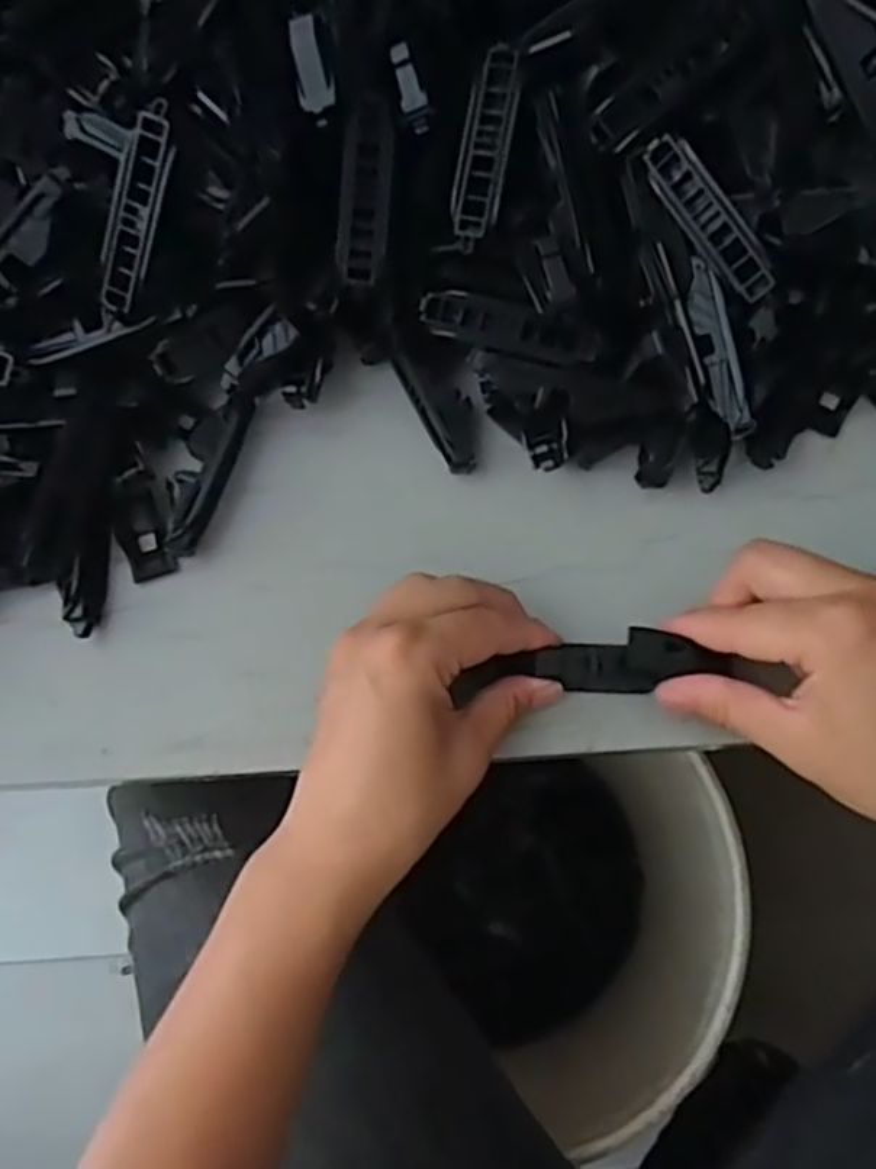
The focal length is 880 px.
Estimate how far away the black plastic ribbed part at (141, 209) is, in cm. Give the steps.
Endpoints: (160, 99), (109, 315)
Physical span ≈ 8.6 cm
Span in pixels = √((160 − 109)² + (315 − 99)²) = 222 px
Distance = focal length × physical span ÷ span in pixels = 880 × 8.6 ÷ 222 = 34.1 cm
